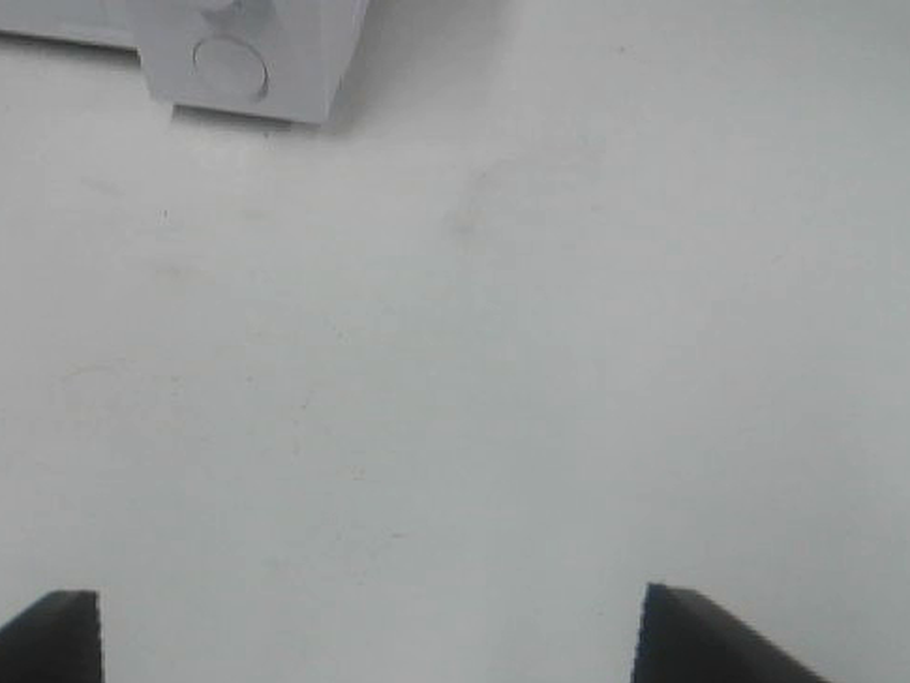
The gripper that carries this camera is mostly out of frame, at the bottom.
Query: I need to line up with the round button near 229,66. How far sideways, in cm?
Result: Around 5.8 centimetres left.
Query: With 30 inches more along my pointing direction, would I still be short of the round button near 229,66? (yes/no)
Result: No.
